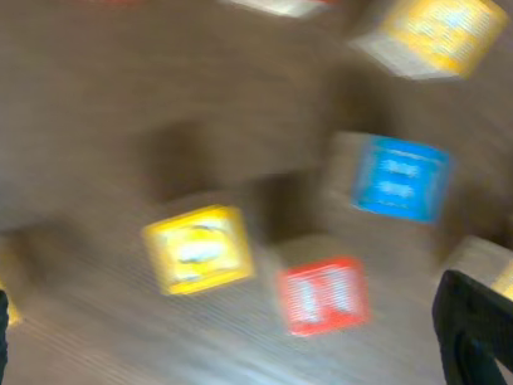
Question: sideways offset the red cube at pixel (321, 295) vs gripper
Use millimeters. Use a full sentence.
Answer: The sideways correction needed to align the end effector with the red cube at pixel (321, 295) is 49 mm to the right.

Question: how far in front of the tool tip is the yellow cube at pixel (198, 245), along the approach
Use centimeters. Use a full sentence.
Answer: The forward offset of the yellow cube at pixel (198, 245) from the gripper's fingertips along the tool axis is 6.5 cm.

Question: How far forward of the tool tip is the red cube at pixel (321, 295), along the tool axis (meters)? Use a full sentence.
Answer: Ignoring sideways offset, the red cube at pixel (321, 295) is ahead of the fingertips along the gripper's axis by 0.058 m.

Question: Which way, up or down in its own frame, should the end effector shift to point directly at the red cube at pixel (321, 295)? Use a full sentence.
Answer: To aim directly at the red cube at pixel (321, 295), the end effector must shift, in its own frame, down.

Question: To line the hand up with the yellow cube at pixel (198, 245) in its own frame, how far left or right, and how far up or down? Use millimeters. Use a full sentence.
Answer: The sideways and vertical offset from the gripper's axis to the yellow cube at pixel (198, 245) is 3 mm to the left and 34 mm down.

